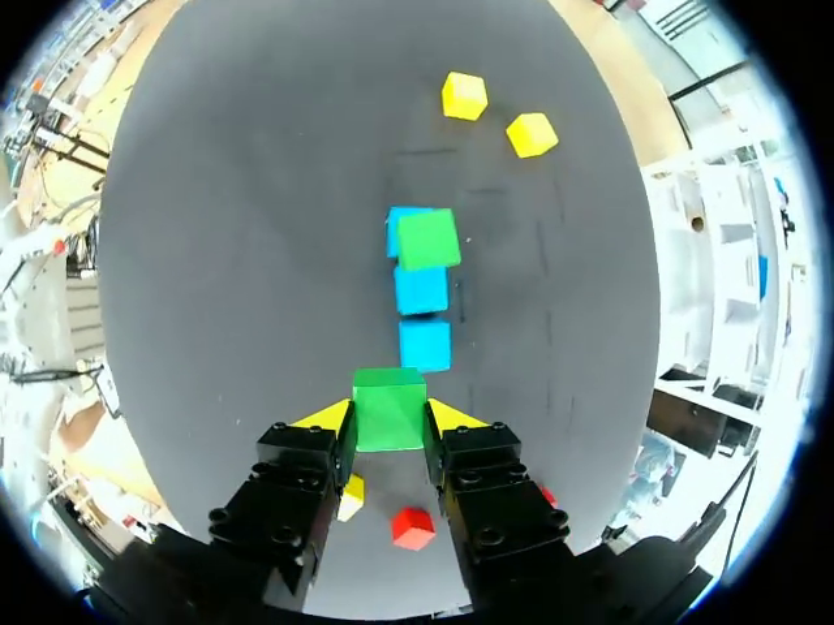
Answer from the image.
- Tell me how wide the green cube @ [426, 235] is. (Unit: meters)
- about 0.032 meters
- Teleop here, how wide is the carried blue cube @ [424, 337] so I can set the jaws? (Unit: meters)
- about 0.032 meters
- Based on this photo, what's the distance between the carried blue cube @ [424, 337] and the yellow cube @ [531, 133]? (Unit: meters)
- about 0.187 meters
